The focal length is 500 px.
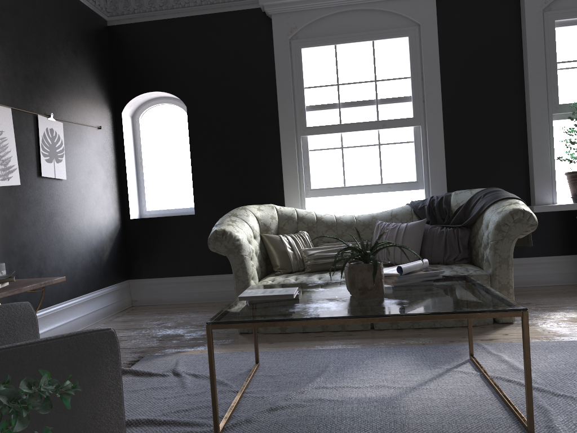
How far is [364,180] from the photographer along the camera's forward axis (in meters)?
5.82

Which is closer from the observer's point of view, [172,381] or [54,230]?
[172,381]

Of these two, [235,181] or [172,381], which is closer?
[172,381]

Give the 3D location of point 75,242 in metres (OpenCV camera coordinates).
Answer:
(-2.18, 0.16, 5.11)

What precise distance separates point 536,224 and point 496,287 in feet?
1.98

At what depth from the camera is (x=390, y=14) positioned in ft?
18.5

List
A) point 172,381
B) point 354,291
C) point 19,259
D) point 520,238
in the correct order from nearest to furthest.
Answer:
point 354,291 → point 172,381 → point 19,259 → point 520,238

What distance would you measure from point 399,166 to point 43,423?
5088 mm

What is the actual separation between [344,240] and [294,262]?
0.67 m

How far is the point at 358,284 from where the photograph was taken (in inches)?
102

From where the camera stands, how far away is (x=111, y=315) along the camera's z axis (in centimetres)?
568

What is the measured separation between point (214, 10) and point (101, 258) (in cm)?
319

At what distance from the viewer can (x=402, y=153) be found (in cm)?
575

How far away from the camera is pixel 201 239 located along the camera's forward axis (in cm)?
611

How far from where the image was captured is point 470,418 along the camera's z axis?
2.40 meters

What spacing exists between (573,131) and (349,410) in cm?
453

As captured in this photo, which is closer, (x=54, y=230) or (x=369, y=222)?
(x=54, y=230)

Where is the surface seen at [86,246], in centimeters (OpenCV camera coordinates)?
(-215, 21, 531)

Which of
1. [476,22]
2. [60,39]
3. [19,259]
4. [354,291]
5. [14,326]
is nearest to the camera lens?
[14,326]

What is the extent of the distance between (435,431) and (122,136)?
5167 mm

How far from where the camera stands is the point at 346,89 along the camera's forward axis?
574cm

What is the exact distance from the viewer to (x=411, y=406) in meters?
2.58

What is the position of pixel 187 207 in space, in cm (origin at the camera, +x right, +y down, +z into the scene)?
(-131, -24, 646)
